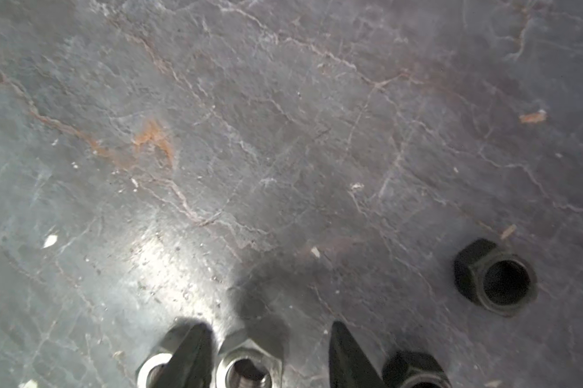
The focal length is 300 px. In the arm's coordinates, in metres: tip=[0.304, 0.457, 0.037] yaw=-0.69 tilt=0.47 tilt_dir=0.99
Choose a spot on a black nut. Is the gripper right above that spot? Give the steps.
Black nut: pixel (422, 387)
Spot straight below the gripper: (274, 318)
Error right in the picture ~ 0.054 m
Error up in the picture ~ -0.019 m
Picture right, in the arm's axes = (cos(yaw), sin(yaw)) = (cos(-0.69), sin(-0.69)) = (0.771, -0.637)
Picture up, in the arm's axes = (-sin(yaw), cos(yaw)) = (0.637, 0.771)
Move = error right * picture right + error up * picture up = 0.054 * (0.771, -0.637) + (-0.019) * (0.637, 0.771) = (0.030, -0.049) m
Target = tip + move = (0.304, 0.457) + (0.030, -0.049) = (0.334, 0.408) m
Length of the move = sqrt(0.030**2 + (-0.049)**2) = 0.057 m
Lined up (within 0.02 m)? 0.057 >= 0.02, so no
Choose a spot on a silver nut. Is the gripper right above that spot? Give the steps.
Silver nut: pixel (247, 381)
Spot straight below the gripper: (274, 318)
Error right in the picture ~ -0.011 m
Error up in the picture ~ -0.022 m
Picture right, in the arm's axes = (cos(yaw), sin(yaw)) = (cos(-0.69), sin(-0.69)) = (0.771, -0.637)
Picture up, in the arm's axes = (-sin(yaw), cos(yaw)) = (0.637, 0.771)
Move = error right * picture right + error up * picture up = -0.011 * (0.771, -0.637) + (-0.022) * (0.637, 0.771) = (-0.022, -0.010) m
Target = tip + move = (0.304, 0.457) + (-0.022, -0.010) = (0.282, 0.447) m
Length of the move = sqrt((-0.022)**2 + (-0.010)**2) = 0.024 m
Lined up (within 0.02 m)? 0.024 >= 0.02, so no
